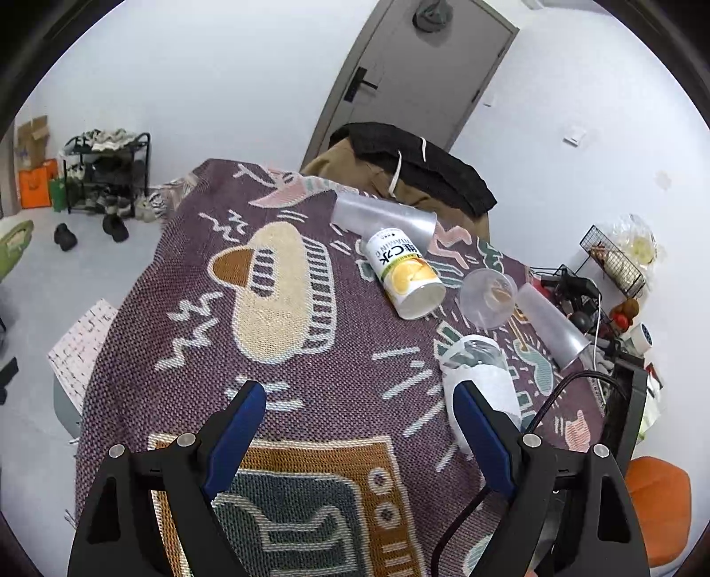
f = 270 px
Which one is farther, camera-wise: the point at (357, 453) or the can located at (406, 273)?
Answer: the can located at (406, 273)
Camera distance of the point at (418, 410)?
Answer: 23.7 cm
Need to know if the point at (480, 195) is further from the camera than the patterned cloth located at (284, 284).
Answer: yes
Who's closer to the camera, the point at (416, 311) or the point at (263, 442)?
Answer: the point at (263, 442)
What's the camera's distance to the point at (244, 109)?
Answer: 114.1 cm
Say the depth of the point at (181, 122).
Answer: 105.6 cm
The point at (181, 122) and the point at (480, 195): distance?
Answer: 161.0 cm
